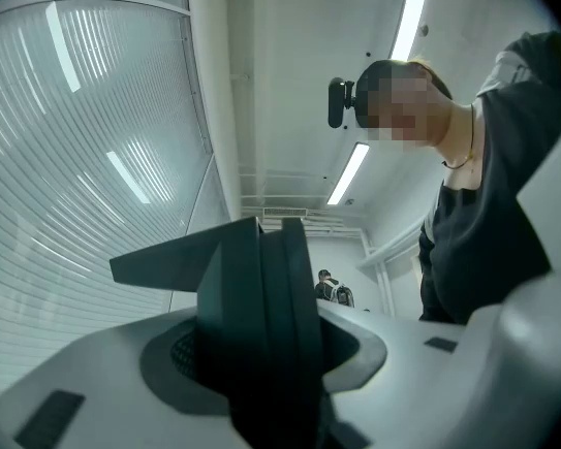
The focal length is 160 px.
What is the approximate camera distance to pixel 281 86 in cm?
155.2

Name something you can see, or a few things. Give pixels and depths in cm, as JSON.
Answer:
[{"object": "telephone", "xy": [260, 310], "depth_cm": 7.3}]

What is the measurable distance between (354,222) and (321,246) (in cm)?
100.1

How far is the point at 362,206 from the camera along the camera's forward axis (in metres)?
3.37

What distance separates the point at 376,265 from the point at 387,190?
5.102ft

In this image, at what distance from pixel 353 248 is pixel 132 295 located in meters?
3.70

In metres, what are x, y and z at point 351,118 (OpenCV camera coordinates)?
(1.040, -1.488, 1.898)

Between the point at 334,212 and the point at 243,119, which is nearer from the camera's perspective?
the point at 243,119

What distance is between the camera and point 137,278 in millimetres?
87

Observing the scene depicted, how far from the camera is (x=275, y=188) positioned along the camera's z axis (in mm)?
2963

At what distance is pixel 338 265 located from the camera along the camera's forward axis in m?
3.10

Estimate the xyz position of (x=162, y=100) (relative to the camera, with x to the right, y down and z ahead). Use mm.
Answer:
(-512, -569, 472)

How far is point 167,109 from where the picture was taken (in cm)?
53.2

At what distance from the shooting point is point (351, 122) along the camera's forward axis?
76.48 inches

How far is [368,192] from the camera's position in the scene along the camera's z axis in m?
2.99

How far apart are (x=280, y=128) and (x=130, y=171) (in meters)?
2.10

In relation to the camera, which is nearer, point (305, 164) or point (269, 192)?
point (305, 164)

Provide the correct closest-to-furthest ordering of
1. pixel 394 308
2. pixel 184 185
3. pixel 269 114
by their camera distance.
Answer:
pixel 184 185
pixel 269 114
pixel 394 308
